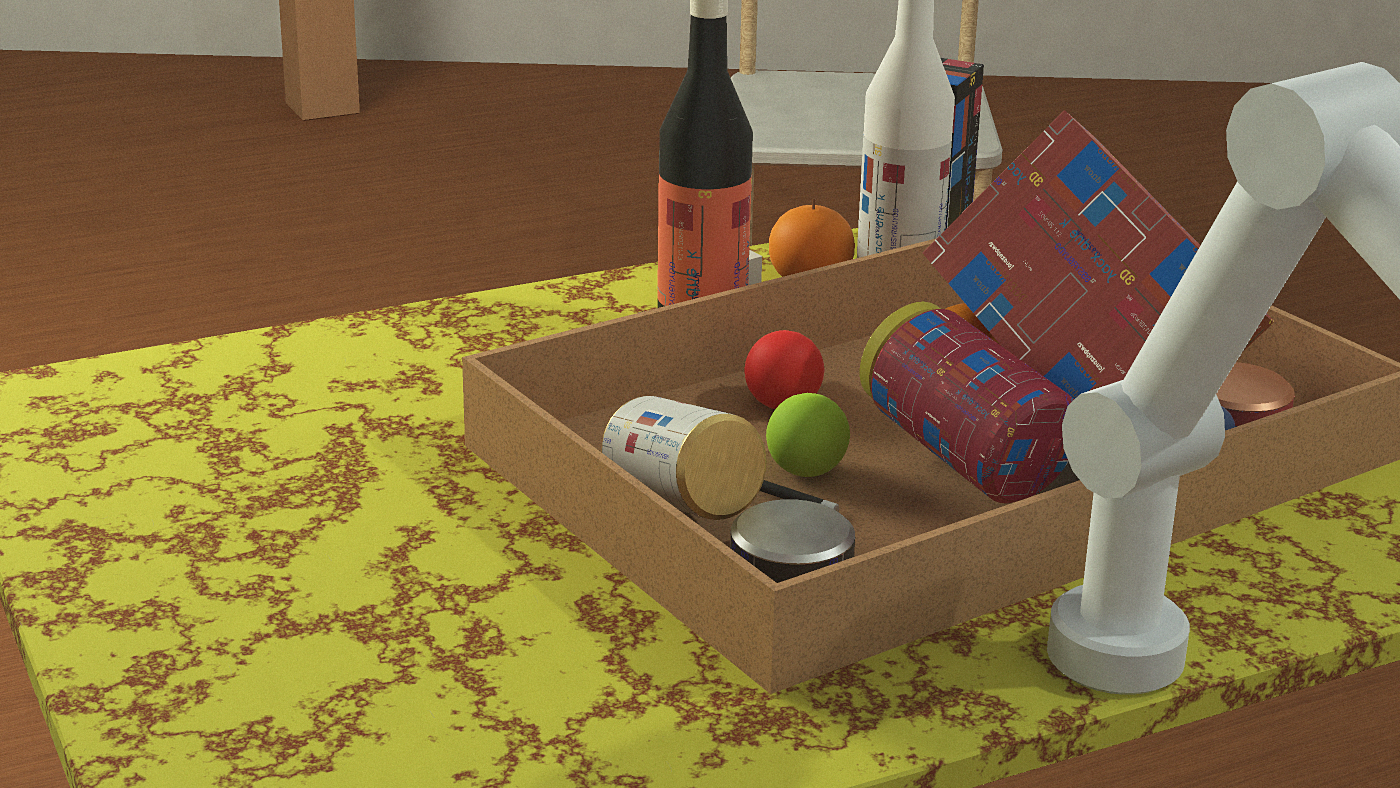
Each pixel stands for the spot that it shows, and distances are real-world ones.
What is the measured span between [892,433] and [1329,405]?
1.073 ft

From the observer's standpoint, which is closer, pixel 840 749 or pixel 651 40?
pixel 840 749

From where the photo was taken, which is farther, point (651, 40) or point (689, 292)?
point (651, 40)

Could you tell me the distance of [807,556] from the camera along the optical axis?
141.9 cm

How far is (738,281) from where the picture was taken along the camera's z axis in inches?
69.37

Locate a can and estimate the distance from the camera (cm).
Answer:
[688,454], 144.8 cm

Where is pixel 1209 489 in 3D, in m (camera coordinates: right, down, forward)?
(0.363, 0.068, 1.518)

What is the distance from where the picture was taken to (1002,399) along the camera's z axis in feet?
4.718

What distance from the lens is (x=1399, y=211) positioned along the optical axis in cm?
108.2

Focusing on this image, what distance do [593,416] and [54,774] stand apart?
4.159 feet

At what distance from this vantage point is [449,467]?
1601 mm

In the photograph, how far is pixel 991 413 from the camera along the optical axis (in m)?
1.436

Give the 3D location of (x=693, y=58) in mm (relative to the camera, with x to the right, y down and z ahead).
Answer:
(-5, -266, 1693)

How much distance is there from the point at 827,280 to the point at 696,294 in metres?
0.111

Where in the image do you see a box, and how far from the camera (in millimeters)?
(1067,259), 1531 millimeters

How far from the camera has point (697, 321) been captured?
1.709 m

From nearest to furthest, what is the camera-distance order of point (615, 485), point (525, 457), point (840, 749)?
point (840, 749)
point (615, 485)
point (525, 457)

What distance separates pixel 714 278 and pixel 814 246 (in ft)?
0.522

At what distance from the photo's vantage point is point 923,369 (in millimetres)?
1482
